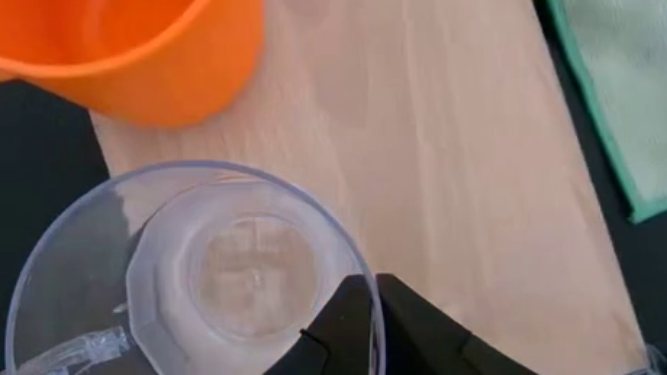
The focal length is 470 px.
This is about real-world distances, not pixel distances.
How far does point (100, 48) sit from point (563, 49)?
8.90 inches

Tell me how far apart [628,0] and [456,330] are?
24.3cm

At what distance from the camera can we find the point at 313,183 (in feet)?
0.663

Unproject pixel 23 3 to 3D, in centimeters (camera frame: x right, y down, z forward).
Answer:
(-10.2, -6.0, 15.4)

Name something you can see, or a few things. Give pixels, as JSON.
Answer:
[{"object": "small clear glass cup", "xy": [221, 277]}]

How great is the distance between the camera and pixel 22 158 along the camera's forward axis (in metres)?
0.235

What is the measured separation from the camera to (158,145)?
0.649 ft

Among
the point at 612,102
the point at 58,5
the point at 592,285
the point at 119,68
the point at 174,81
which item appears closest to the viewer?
the point at 119,68

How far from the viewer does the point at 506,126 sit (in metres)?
0.209

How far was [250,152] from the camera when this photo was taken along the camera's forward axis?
20.1cm

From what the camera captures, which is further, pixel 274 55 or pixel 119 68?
pixel 274 55

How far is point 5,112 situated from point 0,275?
83mm

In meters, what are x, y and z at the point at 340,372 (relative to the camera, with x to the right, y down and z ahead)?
(0.001, 0.024, 0.061)

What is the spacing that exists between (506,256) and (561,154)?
5.2 centimetres

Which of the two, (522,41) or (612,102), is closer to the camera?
(522,41)

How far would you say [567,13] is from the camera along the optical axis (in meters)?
0.248

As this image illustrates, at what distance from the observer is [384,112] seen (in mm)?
205

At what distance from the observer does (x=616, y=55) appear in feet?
0.816
